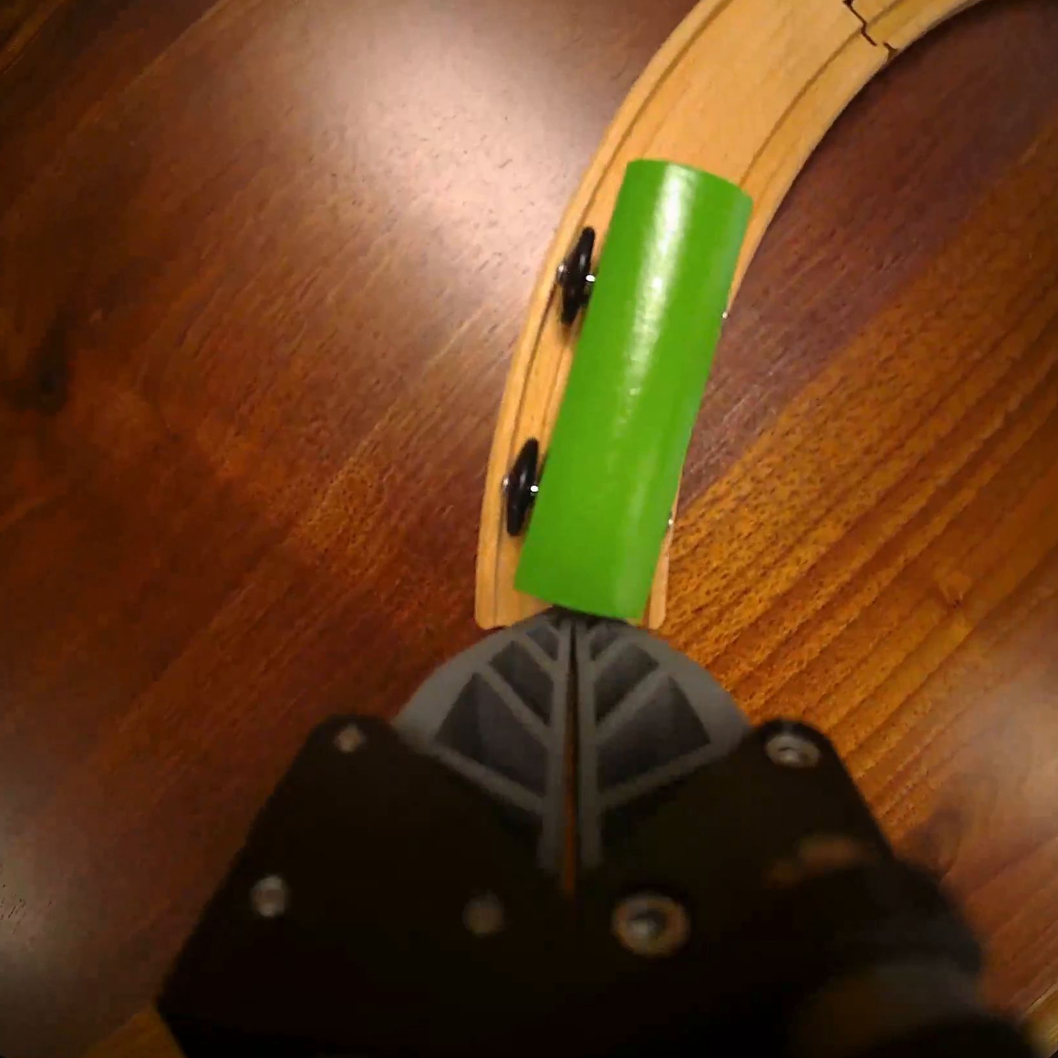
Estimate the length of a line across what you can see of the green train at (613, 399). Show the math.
Actual size: about 8.3 cm
Endpoints: (560, 604), (676, 163)
Size in the image = sqrt((676 - 560)^2 + (604 - 163)^2) = 456 px
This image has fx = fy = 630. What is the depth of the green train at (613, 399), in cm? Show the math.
Depth = focal length * actual size / size in the image = 630 * 8.3 / 456 = 11.5 cm
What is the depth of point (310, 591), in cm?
13.9
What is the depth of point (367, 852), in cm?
6.0
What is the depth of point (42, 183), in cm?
13.2
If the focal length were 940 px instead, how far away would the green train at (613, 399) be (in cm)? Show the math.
Depth = focal length * actual size / size in the image = 940 * 8.3 / 456 = 17.1 cm
